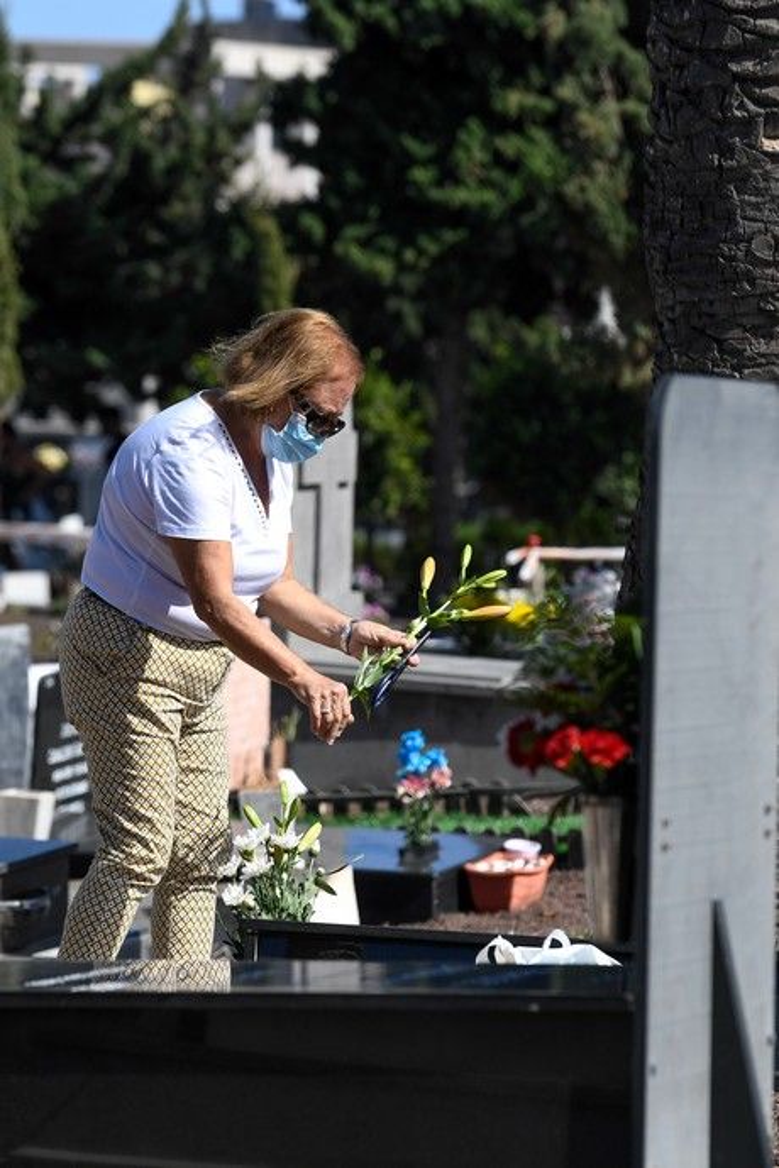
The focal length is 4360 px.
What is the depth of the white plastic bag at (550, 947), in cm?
744.9
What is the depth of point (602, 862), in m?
6.812
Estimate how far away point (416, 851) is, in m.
14.352
